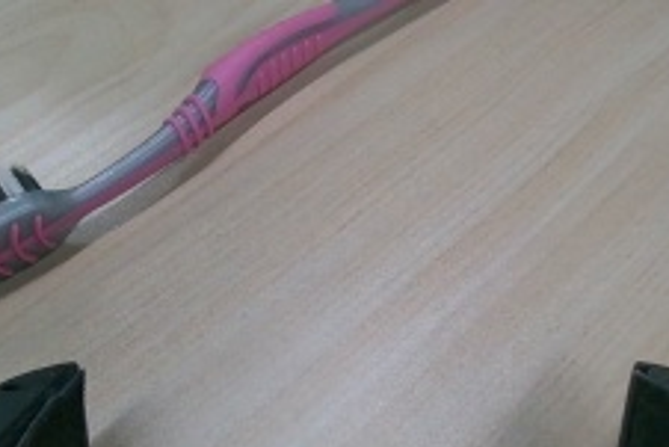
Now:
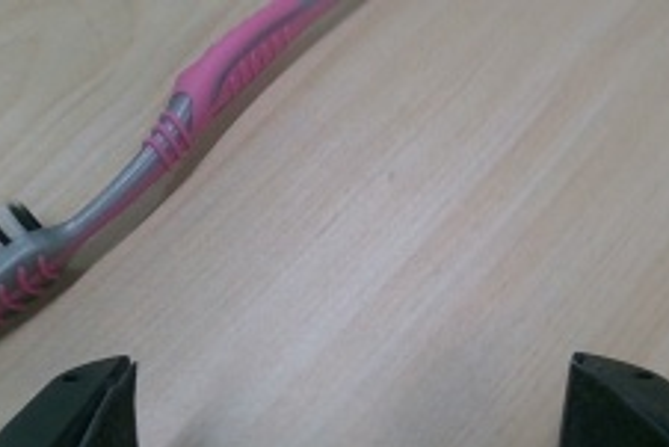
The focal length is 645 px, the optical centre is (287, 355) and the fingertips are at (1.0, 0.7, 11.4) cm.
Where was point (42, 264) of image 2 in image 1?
[39, 227]
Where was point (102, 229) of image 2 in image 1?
[109, 203]
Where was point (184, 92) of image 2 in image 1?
[211, 79]
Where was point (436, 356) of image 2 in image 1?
[463, 359]
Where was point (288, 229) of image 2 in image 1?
[307, 222]
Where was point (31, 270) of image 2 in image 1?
[25, 232]
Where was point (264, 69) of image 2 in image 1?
[294, 75]
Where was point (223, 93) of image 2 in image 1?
[250, 87]
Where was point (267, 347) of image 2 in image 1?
[276, 336]
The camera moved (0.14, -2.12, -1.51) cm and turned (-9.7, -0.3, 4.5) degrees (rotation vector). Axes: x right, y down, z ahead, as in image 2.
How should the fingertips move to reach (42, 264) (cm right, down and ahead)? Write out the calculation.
Match in image 1: (39, 227)
Lens distortion: small
Corrected for the turn = (39, 227) rotated by (9.7, 0.3, -4.5) degrees = (17, 130)
Disparity in y = 130 - 264 = -134 px
Pixels from centre = 130 - 355 = -225 px
Depth = (focal length * move down - pixels from centre * move ahead) / disparity = (645 * (-2.12) - (-225) * (-1.51)) / (-134) = (-1367.4 - 339.75) / (-134) = -1707.15 / (-134) = 12.7 cm
Right of the camera = (x - centre x) * depth / focal length = (42 - 287) * 12.7 / 645 = -4.8 cm
Down from the camera = (y - centre y) * depth / focal length = (264 - 355) * 12.7 / 645 = -1.8 cm
Offset = (right, down, depth) - fingertips = (-4.8, -1.8, 12.7) - (1.0, 0.7, 11.4) = (-5.8, -2.5, 1.3) cm
Would the fingertips close on that exact spot? no
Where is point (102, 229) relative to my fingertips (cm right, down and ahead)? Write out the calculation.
Match in image 1: (109, 203)
Lens distortion: small
Corrected for the turn = (109, 203) rotated by (9.7, 0.3, -4.5) degrees = (87, 98)
Disparity in y = 98 - 229 = -131 px
Pixels from centre = 98 - 355 = -257 px
Depth = (focal length * move down - pixels from centre * move ahead) / disparity = (645 * (-2.12) - (-257) * (-1.51)) / (-131) = (-1367.4 - 388.07) / (-131) = -1755.47 / (-131) = 13.4 cm
Right of the camera = (x - centre x) * depth / focal length = (102 - 287) * 13.4 / 645 = -3.8 cm
Down from the camera = (y - centre y) * depth / focal length = (229 - 355) * 13.4 / 645 = -2.6 cm
Offset = (right, down, depth) - fingertips = (-3.8, -2.6, 13.4) - (1.0, 0.7, 11.4) = (-4.8, -3.3, 2.0) cm
Would the fingertips close on that exact spot? no
